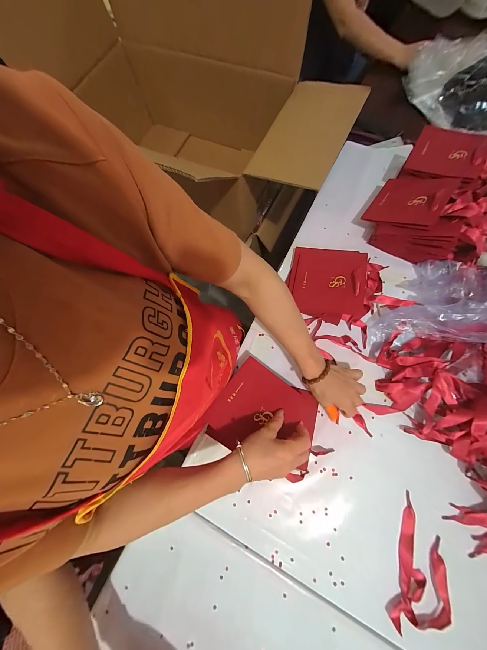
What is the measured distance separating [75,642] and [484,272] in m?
0.924

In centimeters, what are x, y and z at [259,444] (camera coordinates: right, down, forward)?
(2.2, 17.0, 32.1)

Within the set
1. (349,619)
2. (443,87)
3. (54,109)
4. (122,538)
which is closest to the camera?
(54,109)

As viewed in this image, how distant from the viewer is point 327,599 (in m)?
0.367

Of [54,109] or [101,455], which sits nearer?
[54,109]

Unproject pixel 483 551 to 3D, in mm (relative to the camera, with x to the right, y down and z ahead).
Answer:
(388, 365, 371)

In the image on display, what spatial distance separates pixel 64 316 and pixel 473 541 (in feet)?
2.150

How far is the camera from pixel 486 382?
0.440 metres

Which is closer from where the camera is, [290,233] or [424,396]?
[424,396]

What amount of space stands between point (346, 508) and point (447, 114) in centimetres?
119.6

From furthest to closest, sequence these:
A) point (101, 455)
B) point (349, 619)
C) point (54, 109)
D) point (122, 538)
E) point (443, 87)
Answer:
point (443, 87) > point (349, 619) > point (122, 538) > point (101, 455) > point (54, 109)

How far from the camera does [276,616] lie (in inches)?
14.37

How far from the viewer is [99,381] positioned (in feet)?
0.535

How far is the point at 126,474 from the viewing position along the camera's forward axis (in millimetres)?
188

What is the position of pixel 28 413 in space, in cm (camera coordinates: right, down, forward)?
(-13.2, 5.4, 13.8)

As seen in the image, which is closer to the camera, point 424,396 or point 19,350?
point 19,350

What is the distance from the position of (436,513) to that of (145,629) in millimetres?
517

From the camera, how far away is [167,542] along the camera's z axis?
395mm

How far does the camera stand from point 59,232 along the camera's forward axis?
0.429ft

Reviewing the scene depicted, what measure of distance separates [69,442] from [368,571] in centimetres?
51.5

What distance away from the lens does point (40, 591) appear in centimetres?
32.8

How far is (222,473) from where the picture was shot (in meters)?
0.301

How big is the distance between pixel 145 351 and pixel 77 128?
0.475 ft
